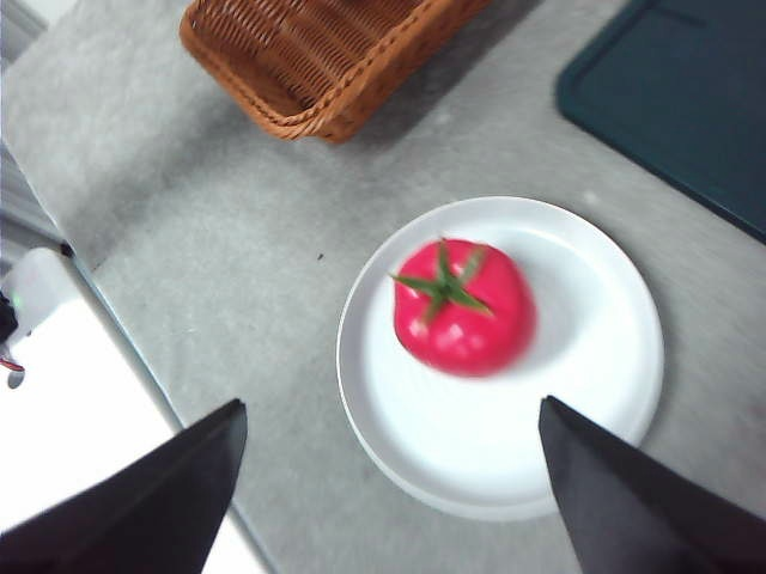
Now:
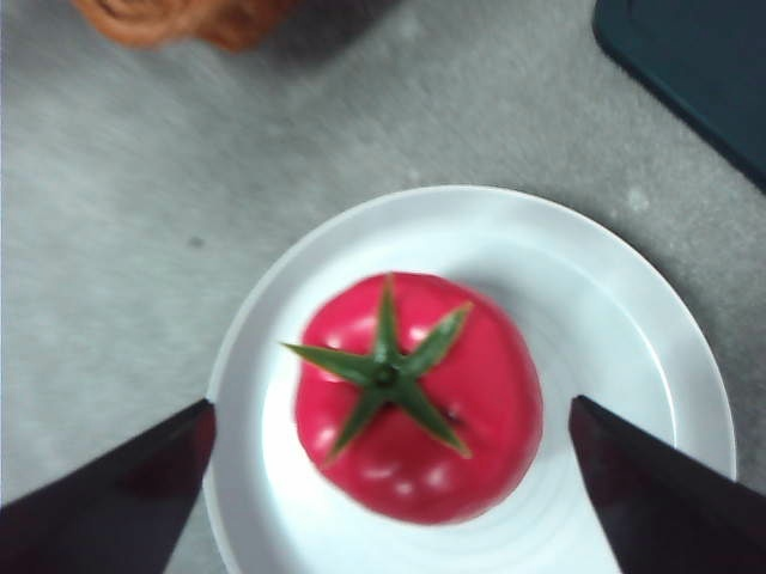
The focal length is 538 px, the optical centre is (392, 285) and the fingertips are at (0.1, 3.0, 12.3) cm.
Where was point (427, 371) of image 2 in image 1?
[467, 283]
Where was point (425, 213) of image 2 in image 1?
[461, 217]
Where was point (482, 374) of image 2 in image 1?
[498, 282]
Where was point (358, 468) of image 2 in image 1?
[433, 340]
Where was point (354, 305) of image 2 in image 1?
[425, 256]
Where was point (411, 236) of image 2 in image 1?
[453, 232]
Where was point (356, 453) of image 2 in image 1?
[431, 332]
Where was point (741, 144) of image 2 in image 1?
[654, 159]
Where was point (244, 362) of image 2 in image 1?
[357, 318]
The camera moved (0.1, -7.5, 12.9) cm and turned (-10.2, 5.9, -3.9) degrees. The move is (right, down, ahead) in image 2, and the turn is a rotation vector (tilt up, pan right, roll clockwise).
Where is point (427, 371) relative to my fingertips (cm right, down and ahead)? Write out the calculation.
Match in image 1: (467, 283)
Lens distortion: small
With the camera's turn undone = (467, 283) rotated by (10.2, -5.9, 3.9) degrees = (415, 190)
Disparity in y = 190 - 371 = -181 px
Pixels from centre = 190 - 285 = -95 px
Depth = (focal length · move down - pixels from centre · move ahead) / disparity = (538 · (-7.5) - (-95) · 12.9) / (-181) = (-4035 - (-1225.5)) / (-181) = -2809.5 / (-181) = 15.5 cm
Right of the camera = (x - centre x) · depth / focal length = (427 - 392) · 15.5 / 538 = 1.0 cm
Down from the camera = (y - centre y) · depth / focal length = (371 - 285) · 15.5 / 538 = 2.5 cm
From the fingertips = (right, down, depth) - fingertips = (1.0, 2.5, 15.5) - (0.1, 3.0, 12.3) = (0.9, -0.5, 3.2) cm
Between the fingers? no
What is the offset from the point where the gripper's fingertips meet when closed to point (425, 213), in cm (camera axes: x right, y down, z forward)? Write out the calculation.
Match in image 1: (461, 217)
Lens distortion: small
With the camera's turn undone = (461, 217) rotated by (10.2, -5.9, 3.9) degrees = (415, 121)
Disparity in y = 121 - 213 = -92 px
Pixels from centre = 121 - 285 = -164 px
Depth = (focal length · move down - pixels from centre · move ahead) / disparity = (538 · (-7.5) - (-164) · 12.9) / (-92) = (-4035 - (-2115.6)) / (-92) = -1919.4 / (-92) = 20.9 cm
Right of the camera = (x - centre x) · depth / focal length = (425 - 392) · 20.9 / 538 = 1.3 cm
Down from the camera = (y - centre y) · depth / focal length = (213 - 285) · 20.9 / 538 = -2.8 cm
From the fingertips = (right, down, depth) - fingertips = (1.3, -2.8, 20.9) - (0.1, 3.0, 12.3) = (1.2, -5.8, 8.6) cm
Between the fingers? no
